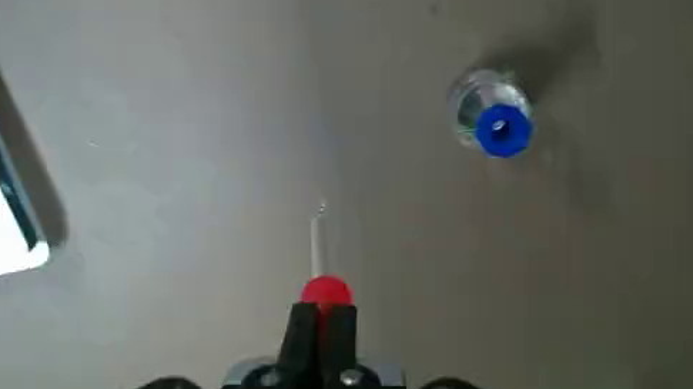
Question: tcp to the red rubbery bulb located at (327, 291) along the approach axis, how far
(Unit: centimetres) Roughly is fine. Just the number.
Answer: 1

